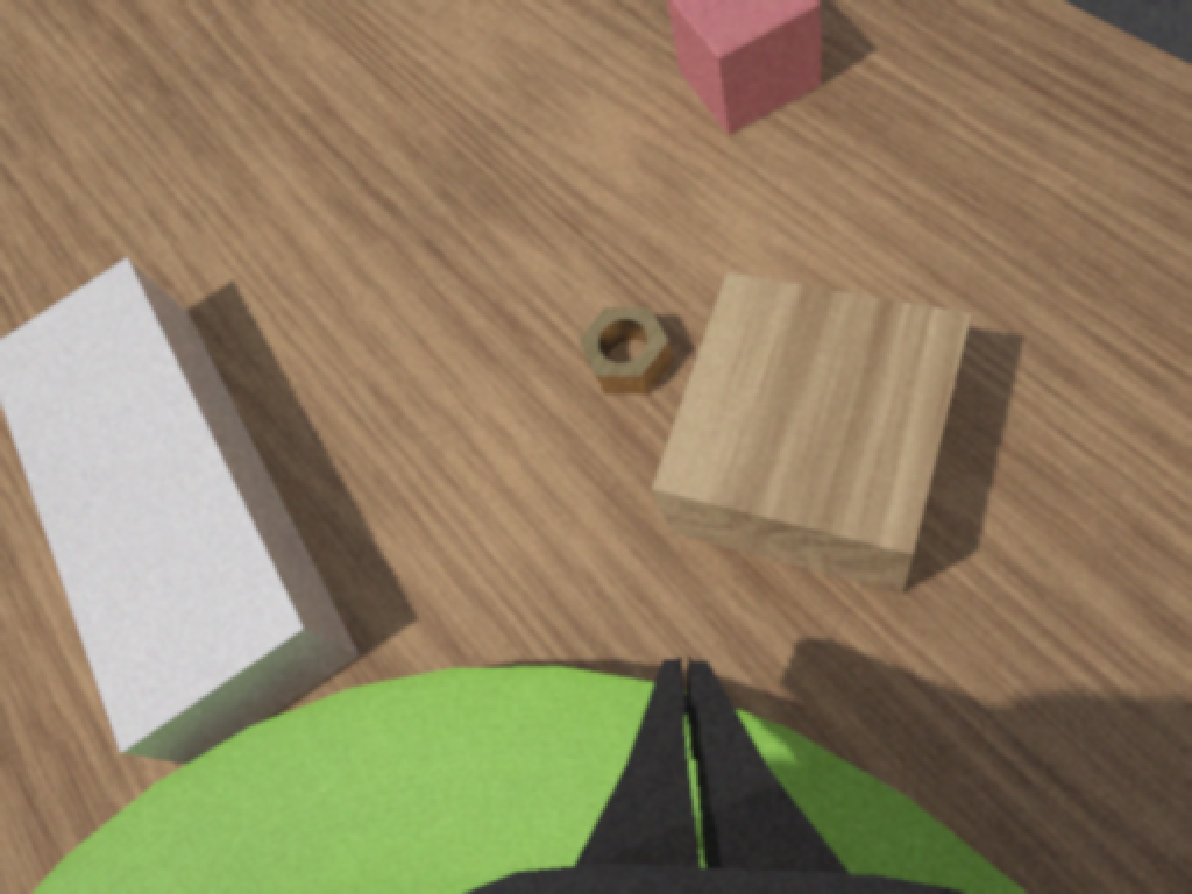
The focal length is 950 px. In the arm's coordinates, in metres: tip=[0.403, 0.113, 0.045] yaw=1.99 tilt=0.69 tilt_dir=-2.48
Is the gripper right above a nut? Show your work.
Nut: pixel (622, 331)
Going straight down, the gripper lands at: (697, 701)
Gap right in the picture: about -0.019 m
Gap up in the picture: about 0.092 m
Picture right, in the arm's axes = (cos(yaw), sin(yaw)) = (cos(1.99), sin(1.99)) = (-0.407, 0.913)
Picture up, in the arm's axes = (-sin(yaw), cos(yaw)) = (-0.913, -0.407)
Move = gap right * picture right + gap up * picture up = -0.019 * (-0.407, 0.913) + 0.092 * (-0.913, -0.407) = (-0.076, -0.055) m
Goal = tip + move = (0.403, 0.113) + (-0.076, -0.055) = (0.327, 0.058) m
Length of the move = sqrt((-0.076)^2 + (-0.055)^2) = 0.094 m
Lined up (within 0.02 m)? 0.094 >= 0.02, so no
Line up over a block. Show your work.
Block: pixel (811, 427)
Going straight down, the gripper lands at: (697, 701)
Gap right in the picture: about 0.024 m
Gap up in the picture: about 0.052 m
Picture right, in the arm's axes = (cos(yaw), sin(yaw)) = (cos(1.99), sin(1.99)) = (-0.407, 0.913)
Picture up, in the arm's axes = (-sin(yaw), cos(yaw)) = (-0.913, -0.407)
Move = gap right * picture right + gap up * picture up = 0.024 * (-0.407, 0.913) + 0.052 * (-0.913, -0.407) = (-0.057, 0.001) m
Goal = tip + move = (0.403, 0.113) + (-0.057, 0.001) = (0.346, 0.114) m
Length of the move = sqrt((-0.057)^2 + 0.001^2) = 0.057 m
Lined up to begin with (within 0.02 m)? 0.057 >= 0.02, so no
